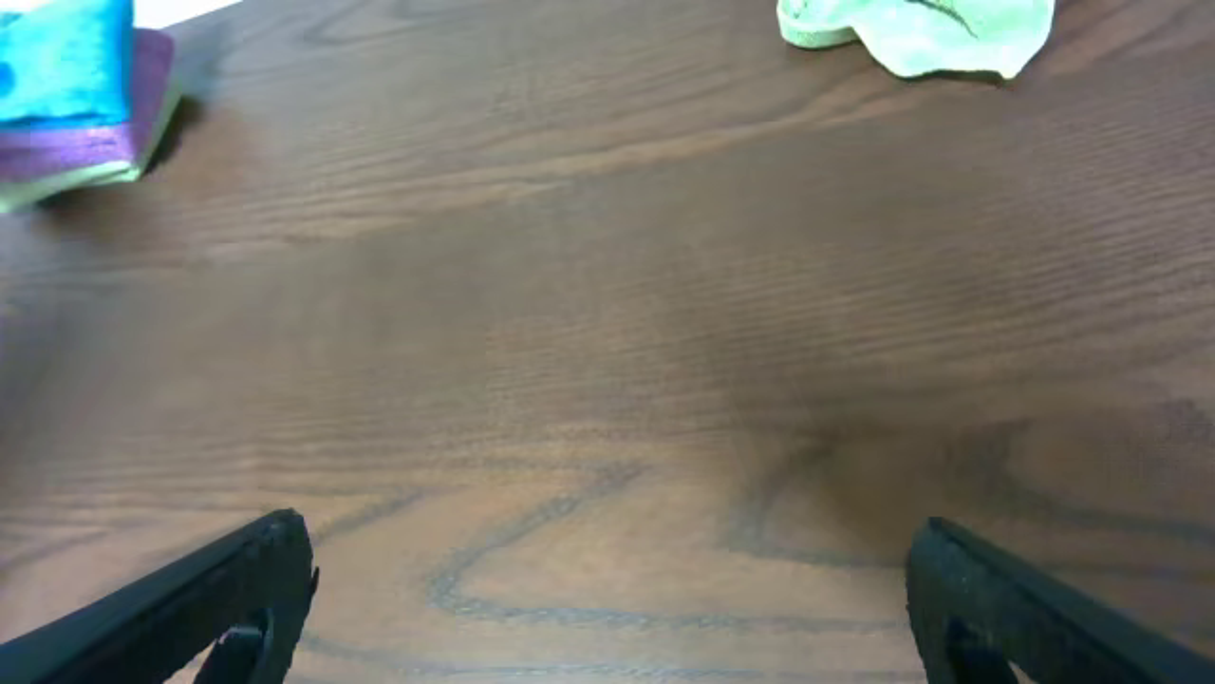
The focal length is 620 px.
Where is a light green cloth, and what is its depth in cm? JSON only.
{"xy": [925, 37], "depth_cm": 32.2}
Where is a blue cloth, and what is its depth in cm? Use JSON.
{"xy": [65, 40], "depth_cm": 45.4}
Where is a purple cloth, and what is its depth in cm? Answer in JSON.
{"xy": [44, 152], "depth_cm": 47.7}
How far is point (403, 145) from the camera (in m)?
0.431
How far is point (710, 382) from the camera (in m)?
0.288
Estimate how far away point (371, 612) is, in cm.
28.0
